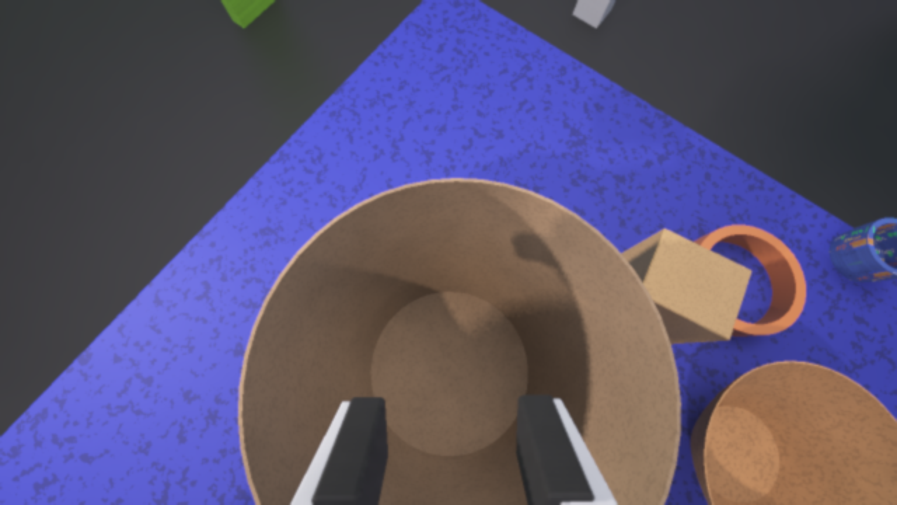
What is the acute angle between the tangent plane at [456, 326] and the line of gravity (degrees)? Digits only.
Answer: 90
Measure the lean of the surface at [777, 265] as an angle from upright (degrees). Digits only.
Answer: 0
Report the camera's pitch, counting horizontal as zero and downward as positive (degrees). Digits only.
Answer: 75
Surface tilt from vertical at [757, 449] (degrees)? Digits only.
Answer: 90
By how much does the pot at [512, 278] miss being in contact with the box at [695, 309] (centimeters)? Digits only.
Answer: 4
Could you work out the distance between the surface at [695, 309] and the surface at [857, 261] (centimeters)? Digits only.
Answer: 21
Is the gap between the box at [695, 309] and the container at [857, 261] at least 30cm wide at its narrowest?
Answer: No.
